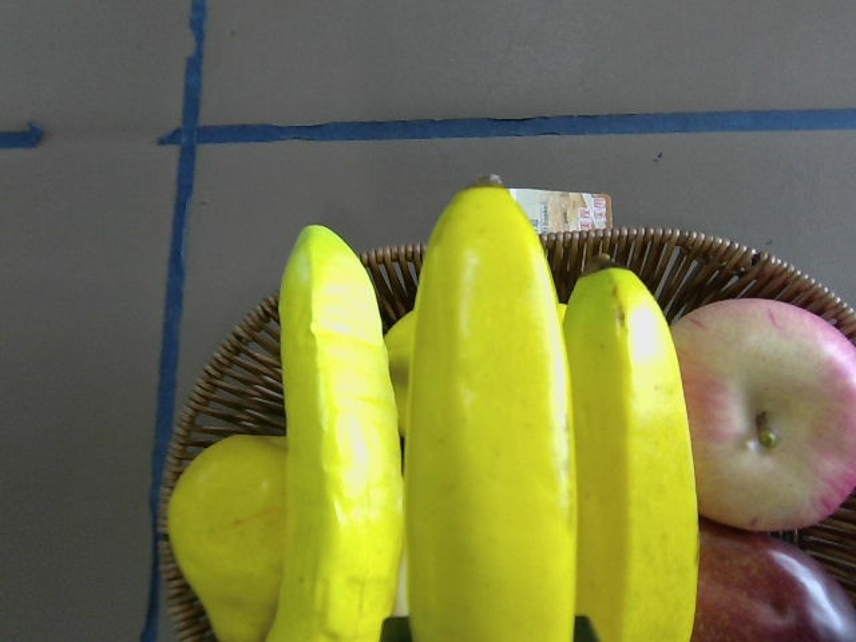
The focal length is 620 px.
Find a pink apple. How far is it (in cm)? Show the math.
Pixel: (768, 368)
Opposite edges: (757, 298), (792, 527)
Apparent size = sqrt((792 - 757)**2 + (527 - 298)**2) = 232 px
Actual size ~ 7.8 cm
Depth = focal length * actual size / apparent size = 620 * 7.8 / 232 = 20.8 cm
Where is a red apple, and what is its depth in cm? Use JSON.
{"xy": [765, 591], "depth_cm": 20.7}
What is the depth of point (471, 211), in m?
0.150
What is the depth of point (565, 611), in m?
0.125
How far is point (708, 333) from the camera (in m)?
0.215
